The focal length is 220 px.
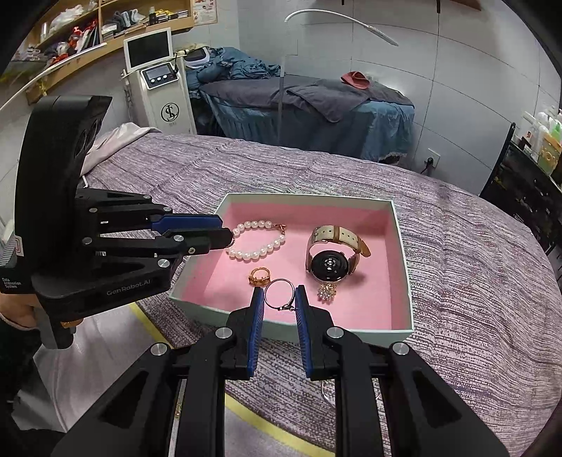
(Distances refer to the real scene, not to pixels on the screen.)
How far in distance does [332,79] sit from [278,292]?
3.040 feet

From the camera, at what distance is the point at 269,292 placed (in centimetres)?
14.5

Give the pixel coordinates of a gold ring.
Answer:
(260, 276)

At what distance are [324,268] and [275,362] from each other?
4.13 inches

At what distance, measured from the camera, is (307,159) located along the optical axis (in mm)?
396

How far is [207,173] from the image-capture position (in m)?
0.38

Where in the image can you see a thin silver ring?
[285, 307]

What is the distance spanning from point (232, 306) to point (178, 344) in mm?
70

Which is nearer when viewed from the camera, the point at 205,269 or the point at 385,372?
the point at 385,372

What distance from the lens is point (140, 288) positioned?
92 mm

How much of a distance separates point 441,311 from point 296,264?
168mm

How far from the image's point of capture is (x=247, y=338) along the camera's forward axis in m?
0.08

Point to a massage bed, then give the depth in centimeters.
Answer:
(316, 102), 68.1 centimeters

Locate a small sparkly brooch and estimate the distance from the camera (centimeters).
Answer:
(326, 291), 20.0 centimeters

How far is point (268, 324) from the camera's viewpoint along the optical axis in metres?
0.15

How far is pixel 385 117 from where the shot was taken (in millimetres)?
685

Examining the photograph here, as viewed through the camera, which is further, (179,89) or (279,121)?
(179,89)

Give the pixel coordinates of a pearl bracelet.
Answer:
(258, 239)

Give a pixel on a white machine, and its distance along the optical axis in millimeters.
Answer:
(162, 88), 986 millimeters

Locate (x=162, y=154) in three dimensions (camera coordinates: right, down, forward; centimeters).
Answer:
(-30.8, -21.5, 47.4)

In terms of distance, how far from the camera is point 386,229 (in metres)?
0.23

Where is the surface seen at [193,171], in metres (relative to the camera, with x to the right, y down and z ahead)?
(-0.179, -0.134, 0.401)

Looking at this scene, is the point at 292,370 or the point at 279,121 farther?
the point at 279,121
